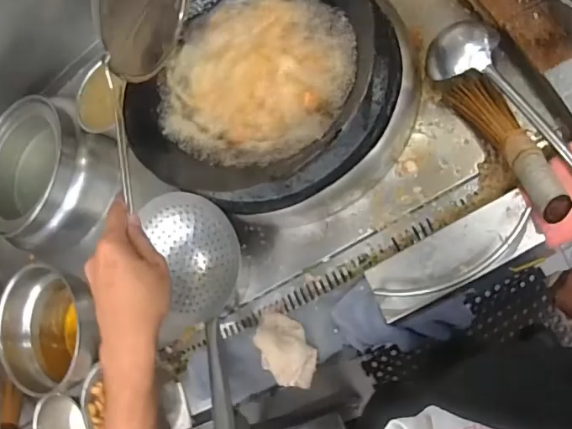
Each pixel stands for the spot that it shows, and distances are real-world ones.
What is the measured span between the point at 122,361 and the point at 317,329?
385 mm

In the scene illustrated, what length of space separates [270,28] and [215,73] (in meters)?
0.118

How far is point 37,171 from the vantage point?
106.8cm

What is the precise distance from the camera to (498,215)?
683 mm

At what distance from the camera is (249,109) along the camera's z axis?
802mm

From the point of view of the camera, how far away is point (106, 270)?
42.9 cm

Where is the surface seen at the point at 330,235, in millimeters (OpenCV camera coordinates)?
(77, 36, 887)

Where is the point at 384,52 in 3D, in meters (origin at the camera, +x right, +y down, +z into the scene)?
(0.158, -0.262, 0.788)

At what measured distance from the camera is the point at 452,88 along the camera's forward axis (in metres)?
0.813

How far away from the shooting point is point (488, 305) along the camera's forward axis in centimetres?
140.3

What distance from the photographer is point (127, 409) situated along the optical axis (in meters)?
0.402

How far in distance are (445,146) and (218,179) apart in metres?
0.374

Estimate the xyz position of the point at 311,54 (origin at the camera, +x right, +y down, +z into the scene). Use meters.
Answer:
(0.043, -0.256, 0.792)

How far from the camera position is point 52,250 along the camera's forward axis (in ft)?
3.591

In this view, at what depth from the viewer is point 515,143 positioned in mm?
681
